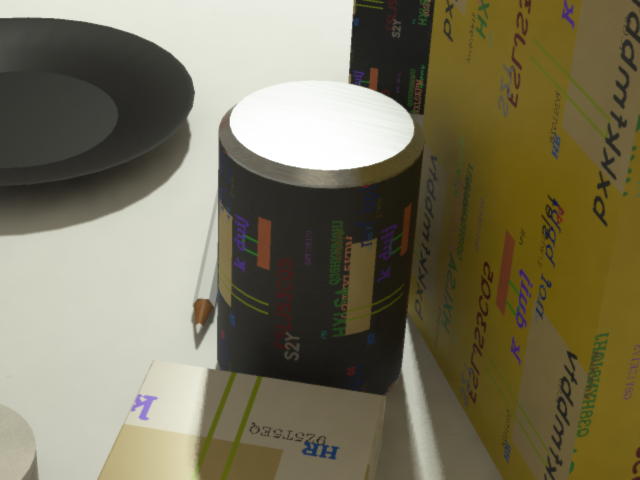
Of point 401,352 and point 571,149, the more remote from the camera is point 401,352.
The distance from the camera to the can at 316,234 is 47.9 cm.
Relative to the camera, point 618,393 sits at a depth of 43.5 cm.
